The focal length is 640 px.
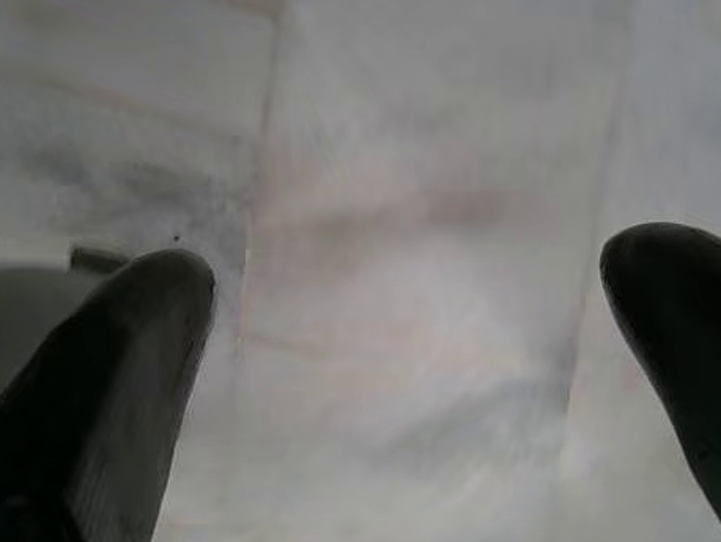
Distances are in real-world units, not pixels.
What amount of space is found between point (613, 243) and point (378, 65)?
525mm

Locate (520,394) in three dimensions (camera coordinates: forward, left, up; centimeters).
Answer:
(63.6, -15.4, -12.0)

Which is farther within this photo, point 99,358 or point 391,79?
point 391,79

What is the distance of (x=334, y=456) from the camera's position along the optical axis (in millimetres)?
631

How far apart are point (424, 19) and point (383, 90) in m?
0.076

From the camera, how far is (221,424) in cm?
62.0

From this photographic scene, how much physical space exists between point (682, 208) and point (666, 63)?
138 mm

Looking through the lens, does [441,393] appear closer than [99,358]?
No

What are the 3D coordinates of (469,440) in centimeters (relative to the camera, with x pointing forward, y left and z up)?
(63.8, -10.6, -16.6)

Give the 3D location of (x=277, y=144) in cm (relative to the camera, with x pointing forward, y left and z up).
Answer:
(59.6, 7.9, 12.0)

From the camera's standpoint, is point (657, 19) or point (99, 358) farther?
point (657, 19)

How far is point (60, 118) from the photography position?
22.78 inches

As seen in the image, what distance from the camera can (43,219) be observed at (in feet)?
1.925

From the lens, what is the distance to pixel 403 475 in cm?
63.7

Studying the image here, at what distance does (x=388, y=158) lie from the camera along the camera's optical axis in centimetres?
60.5

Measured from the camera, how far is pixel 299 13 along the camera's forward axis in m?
0.587

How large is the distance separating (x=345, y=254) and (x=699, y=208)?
1.122 ft

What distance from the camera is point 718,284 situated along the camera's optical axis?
0.085 m

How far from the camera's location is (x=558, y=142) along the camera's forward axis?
2.023 ft

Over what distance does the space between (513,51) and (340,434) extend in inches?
15.84

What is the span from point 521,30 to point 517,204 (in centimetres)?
16.2
